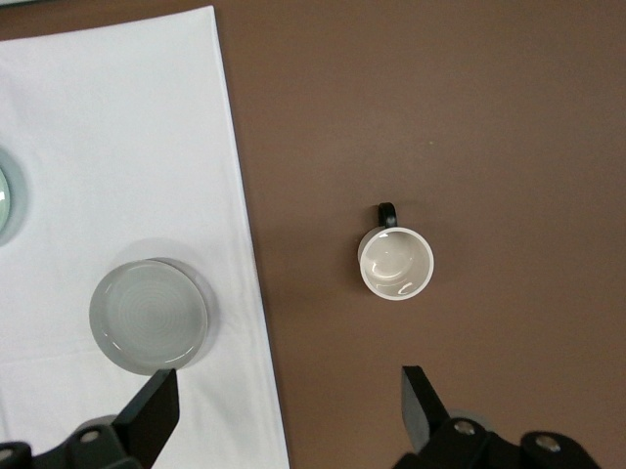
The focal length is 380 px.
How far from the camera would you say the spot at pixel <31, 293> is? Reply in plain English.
The depth of the spot at pixel <31, 293> is 23.4 in.
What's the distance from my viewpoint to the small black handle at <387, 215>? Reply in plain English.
Along the camera's viewing axis, the small black handle at <387, 215> is 20.2 in out.
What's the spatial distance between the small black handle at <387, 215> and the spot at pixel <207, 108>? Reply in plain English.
In the real scene, the small black handle at <387, 215> and the spot at pixel <207, 108> are separated by 11.9 in, point to point.
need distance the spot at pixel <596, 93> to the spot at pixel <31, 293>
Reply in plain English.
The Euclidean distance from the spot at pixel <596, 93> to the spot at pixel <31, 293> measures 35.3 in.
